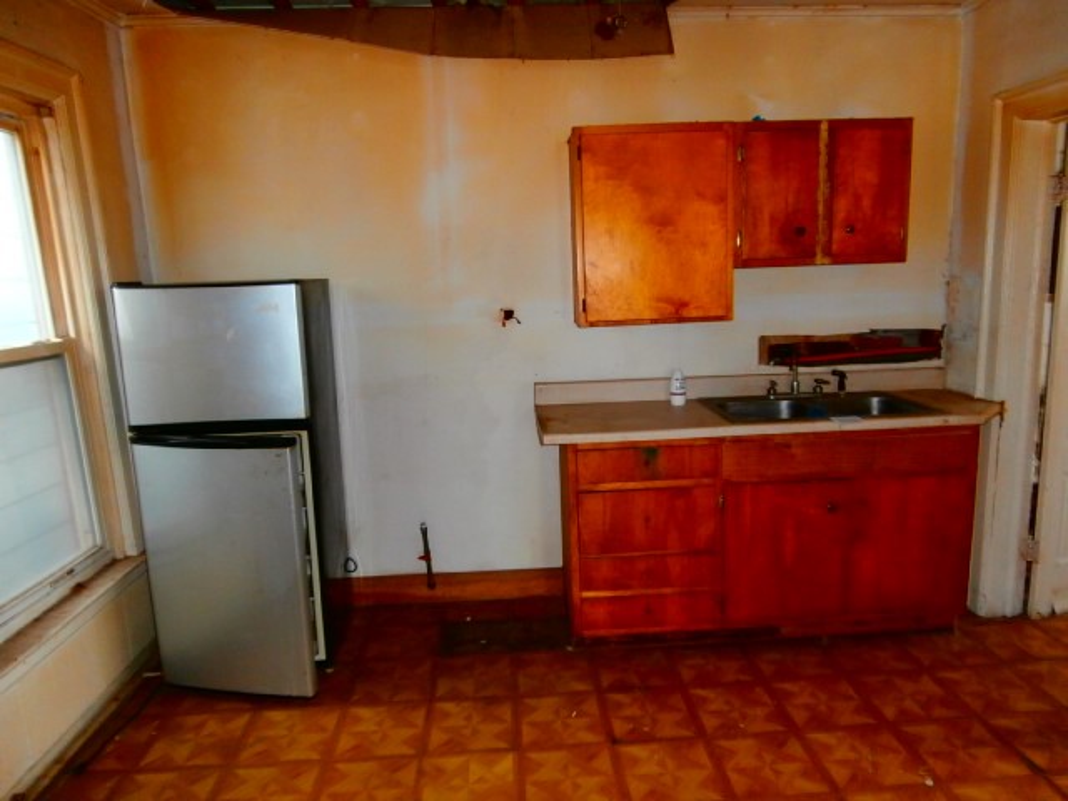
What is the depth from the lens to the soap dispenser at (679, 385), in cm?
323.1
